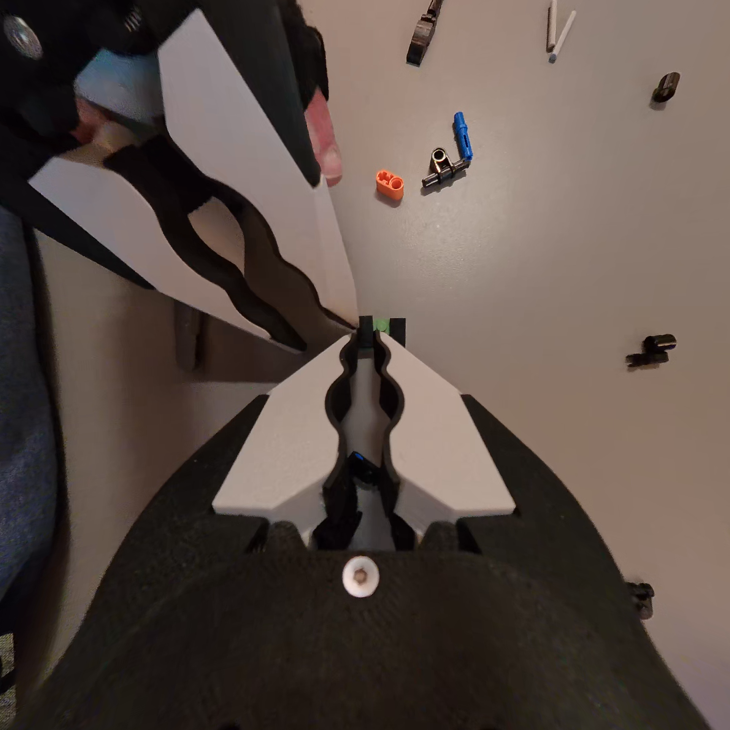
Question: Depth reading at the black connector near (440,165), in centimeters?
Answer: Somewhere near 15.5 cm.

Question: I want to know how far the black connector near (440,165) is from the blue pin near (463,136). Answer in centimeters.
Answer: Best guess: 1.8 cm.

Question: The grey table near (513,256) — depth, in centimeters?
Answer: 15.2 cm.

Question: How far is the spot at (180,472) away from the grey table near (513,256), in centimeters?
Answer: 16.2 cm

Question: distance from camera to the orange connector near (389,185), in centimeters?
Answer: Roughly 15.4 cm.

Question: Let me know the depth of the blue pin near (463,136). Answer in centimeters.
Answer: 15.3 cm from the camera.

